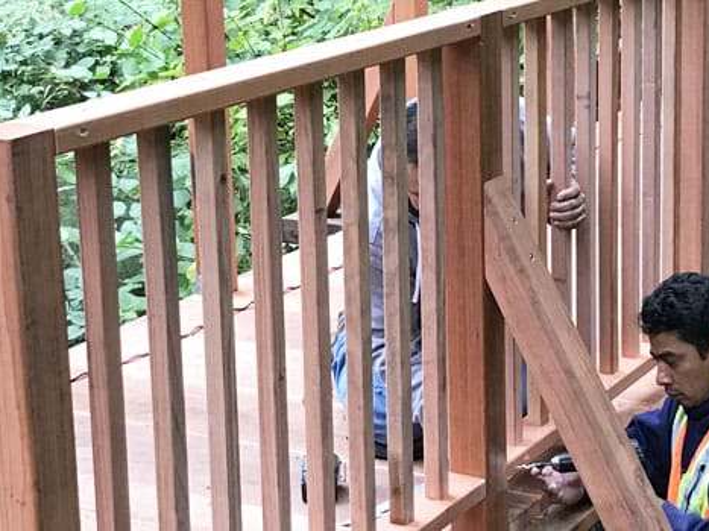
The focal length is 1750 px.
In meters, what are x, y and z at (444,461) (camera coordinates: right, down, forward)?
(0.17, 0.38, 3.41)

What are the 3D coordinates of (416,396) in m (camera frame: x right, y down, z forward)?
(0.15, 0.32, 4.19)

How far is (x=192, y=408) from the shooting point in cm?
441

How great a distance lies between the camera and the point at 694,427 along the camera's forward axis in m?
3.67

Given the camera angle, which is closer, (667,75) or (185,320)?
(667,75)

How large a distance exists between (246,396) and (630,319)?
39.3 inches

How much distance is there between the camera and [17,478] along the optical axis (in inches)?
91.9

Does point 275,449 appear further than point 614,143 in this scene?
No

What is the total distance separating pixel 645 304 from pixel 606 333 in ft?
1.19

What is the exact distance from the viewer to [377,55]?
9.50 feet

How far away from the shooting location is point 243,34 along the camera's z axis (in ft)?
28.4

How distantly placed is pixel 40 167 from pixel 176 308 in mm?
413

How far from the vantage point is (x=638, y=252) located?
4.15 metres

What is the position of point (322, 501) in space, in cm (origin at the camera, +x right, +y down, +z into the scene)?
(-5, 40, 300)

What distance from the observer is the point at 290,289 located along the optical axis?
5414 millimetres

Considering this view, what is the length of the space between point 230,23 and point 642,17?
17.8ft

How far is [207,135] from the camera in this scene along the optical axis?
2574mm

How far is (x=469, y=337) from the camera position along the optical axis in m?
3.45

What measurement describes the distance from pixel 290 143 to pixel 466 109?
20.6ft

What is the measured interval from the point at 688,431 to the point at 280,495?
119cm

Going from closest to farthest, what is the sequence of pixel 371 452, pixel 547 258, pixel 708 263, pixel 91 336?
pixel 91 336 → pixel 371 452 → pixel 547 258 → pixel 708 263

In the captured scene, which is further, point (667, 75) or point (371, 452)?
point (667, 75)

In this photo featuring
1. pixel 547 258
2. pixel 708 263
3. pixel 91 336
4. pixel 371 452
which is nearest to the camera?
pixel 91 336
